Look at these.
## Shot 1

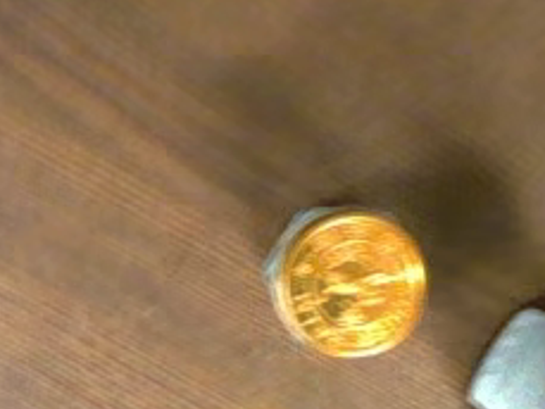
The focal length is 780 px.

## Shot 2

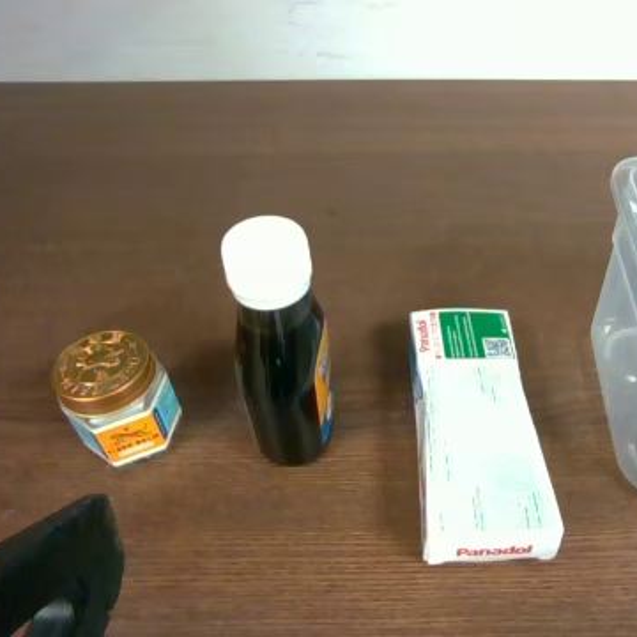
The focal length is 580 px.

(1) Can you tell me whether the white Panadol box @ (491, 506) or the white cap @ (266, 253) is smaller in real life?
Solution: white cap
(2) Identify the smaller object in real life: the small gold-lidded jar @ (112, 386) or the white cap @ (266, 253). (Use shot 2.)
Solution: white cap
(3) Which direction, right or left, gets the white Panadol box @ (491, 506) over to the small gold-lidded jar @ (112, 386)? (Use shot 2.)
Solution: left
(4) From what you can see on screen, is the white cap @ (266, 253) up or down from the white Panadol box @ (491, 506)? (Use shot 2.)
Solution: up
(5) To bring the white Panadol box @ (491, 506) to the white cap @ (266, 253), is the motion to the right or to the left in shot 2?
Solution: left
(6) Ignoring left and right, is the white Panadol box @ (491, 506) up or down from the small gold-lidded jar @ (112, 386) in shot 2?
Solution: down
